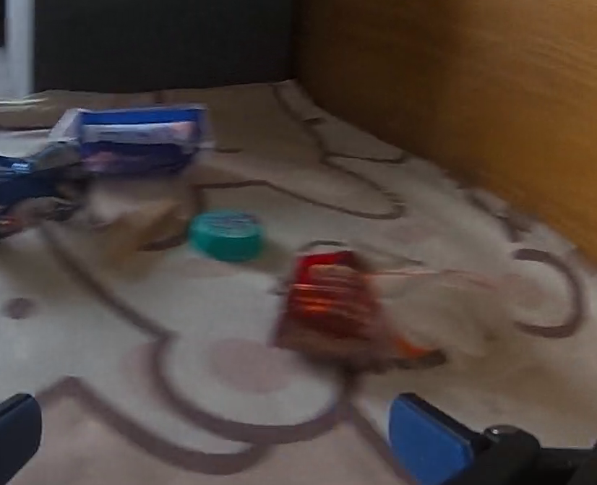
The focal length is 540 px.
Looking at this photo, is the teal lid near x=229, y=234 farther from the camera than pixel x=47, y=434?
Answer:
Yes.
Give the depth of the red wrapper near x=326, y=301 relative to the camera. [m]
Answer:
Around 0.289 m.
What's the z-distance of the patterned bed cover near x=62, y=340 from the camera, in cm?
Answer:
Around 26.2 cm.
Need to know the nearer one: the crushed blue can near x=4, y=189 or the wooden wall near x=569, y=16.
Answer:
The crushed blue can.
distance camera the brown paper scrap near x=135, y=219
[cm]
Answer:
Around 36.9 cm.
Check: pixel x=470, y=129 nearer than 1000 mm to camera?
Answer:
Yes.
